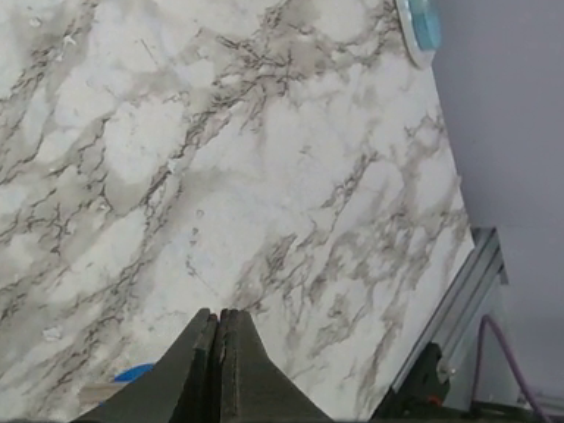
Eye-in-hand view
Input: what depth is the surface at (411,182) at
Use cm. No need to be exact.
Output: 59 centimetres
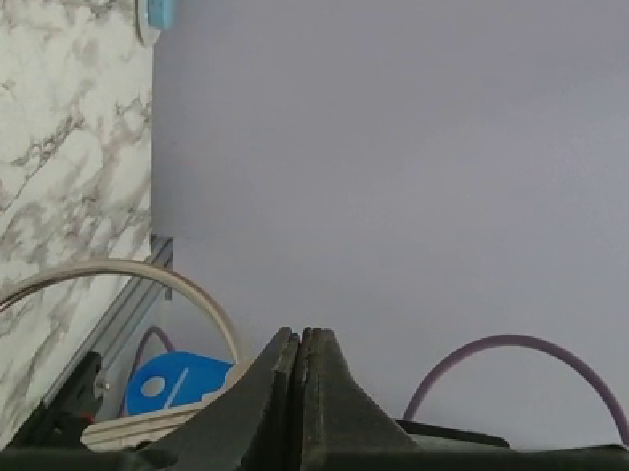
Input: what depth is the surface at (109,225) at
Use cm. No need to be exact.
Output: 59 centimetres
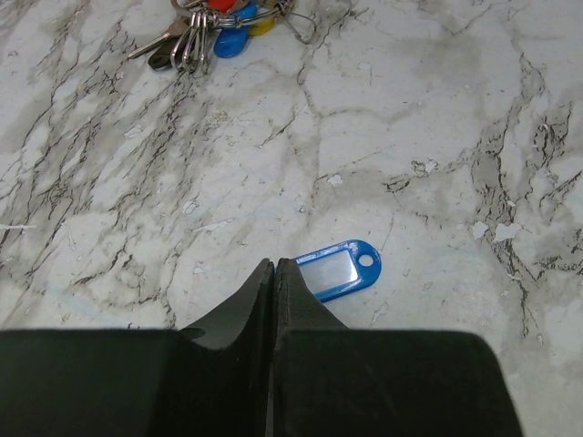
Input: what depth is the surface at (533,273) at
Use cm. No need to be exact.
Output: 14 centimetres
